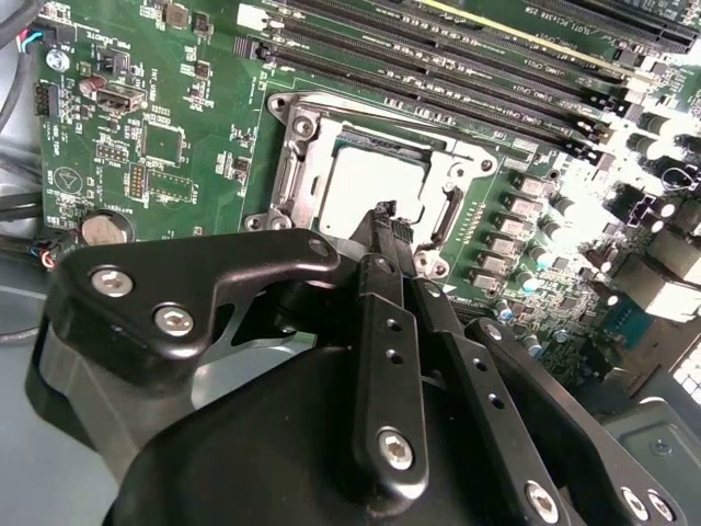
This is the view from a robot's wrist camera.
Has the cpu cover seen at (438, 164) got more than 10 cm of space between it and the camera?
Yep.
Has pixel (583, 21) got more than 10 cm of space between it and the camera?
Yep.
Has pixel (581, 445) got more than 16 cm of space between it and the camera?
Nope.
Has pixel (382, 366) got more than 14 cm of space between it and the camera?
Nope.
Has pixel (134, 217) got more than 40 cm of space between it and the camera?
Nope.
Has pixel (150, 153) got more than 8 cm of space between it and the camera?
Yep.
